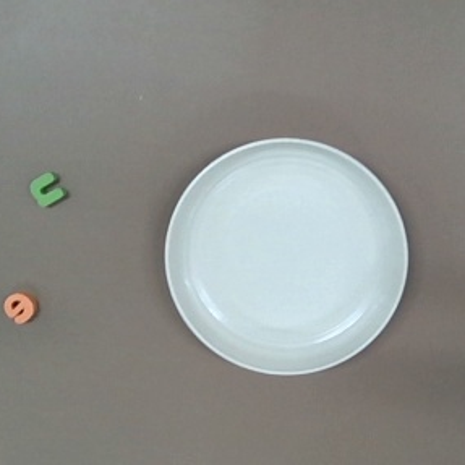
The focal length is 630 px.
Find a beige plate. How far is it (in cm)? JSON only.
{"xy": [285, 253], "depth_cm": 53.1}
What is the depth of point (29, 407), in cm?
57.1
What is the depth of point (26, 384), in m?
0.566
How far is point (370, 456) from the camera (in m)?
0.577
